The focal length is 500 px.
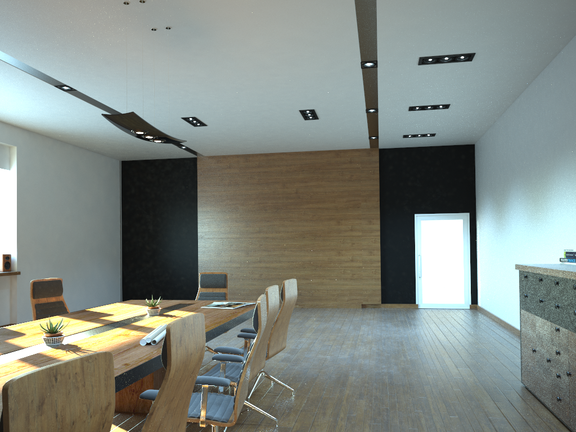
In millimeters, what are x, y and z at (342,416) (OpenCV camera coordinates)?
(463, 1499, 4209)

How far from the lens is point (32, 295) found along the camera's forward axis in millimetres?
5329

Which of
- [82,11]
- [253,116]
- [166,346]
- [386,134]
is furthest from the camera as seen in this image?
[386,134]

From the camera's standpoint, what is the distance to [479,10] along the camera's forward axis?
484 centimetres

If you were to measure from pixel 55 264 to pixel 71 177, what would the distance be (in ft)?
6.35

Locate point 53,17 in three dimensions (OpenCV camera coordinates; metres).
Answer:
(-2.30, -2.17, 4.89)

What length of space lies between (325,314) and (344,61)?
232 inches

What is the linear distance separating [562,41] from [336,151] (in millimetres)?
6402

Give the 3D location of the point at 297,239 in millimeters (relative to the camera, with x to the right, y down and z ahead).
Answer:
(234, 7, 11850)

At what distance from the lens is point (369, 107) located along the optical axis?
8.17 meters

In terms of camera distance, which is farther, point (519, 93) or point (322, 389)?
point (519, 93)

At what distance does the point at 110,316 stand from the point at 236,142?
666 centimetres

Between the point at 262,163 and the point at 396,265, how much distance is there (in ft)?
13.1

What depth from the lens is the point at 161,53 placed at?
582 cm

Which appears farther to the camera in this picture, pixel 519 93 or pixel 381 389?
pixel 519 93

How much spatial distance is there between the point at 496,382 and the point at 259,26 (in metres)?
4.44

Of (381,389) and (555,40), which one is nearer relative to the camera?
(381,389)

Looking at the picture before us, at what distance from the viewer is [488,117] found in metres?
8.94

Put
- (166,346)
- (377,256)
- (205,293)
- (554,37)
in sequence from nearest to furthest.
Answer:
1. (166,346)
2. (554,37)
3. (205,293)
4. (377,256)

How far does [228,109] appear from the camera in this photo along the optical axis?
822 centimetres

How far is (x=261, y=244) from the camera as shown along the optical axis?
39.4 feet

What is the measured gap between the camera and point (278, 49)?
5.73m

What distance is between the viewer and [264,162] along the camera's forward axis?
12.0 metres
